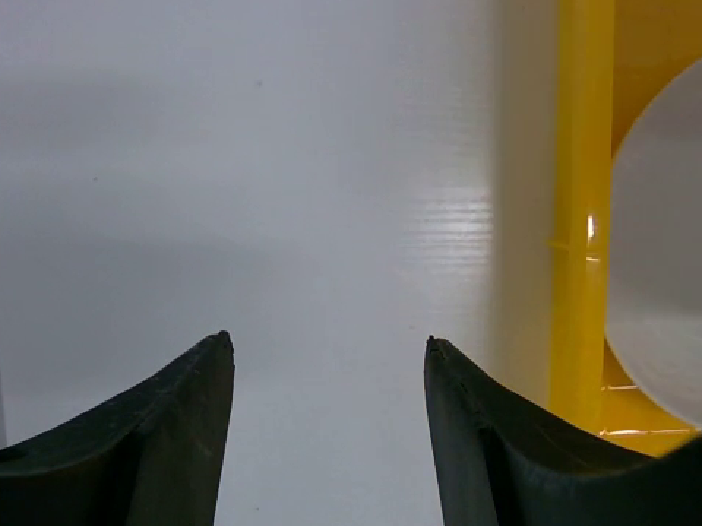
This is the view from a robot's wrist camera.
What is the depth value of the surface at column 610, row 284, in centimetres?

26.6 cm.

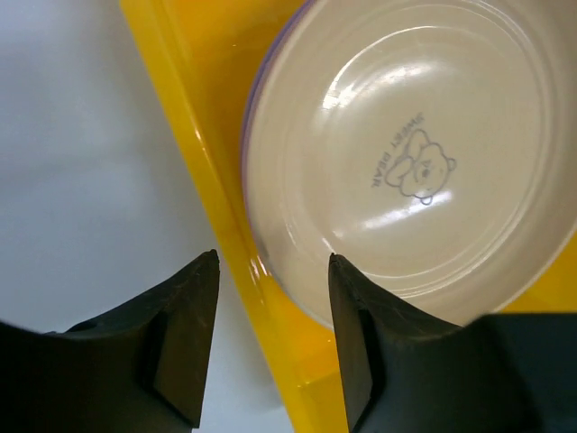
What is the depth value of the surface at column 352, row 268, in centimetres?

12.2 cm.

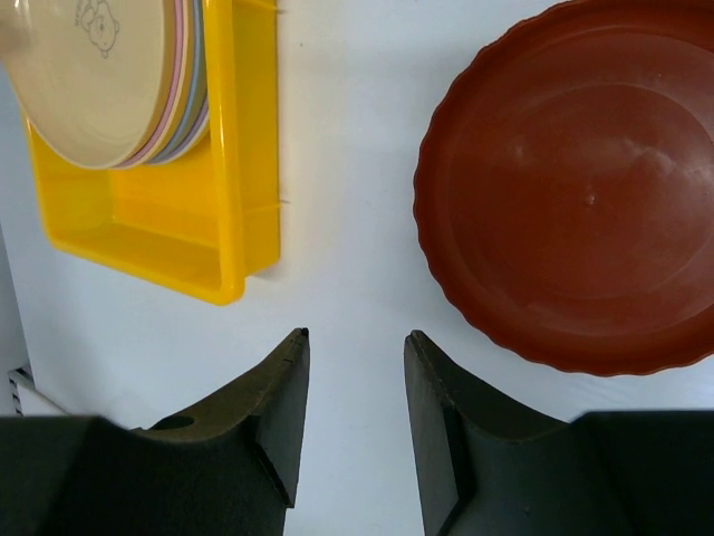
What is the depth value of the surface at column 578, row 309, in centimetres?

22.9 cm.

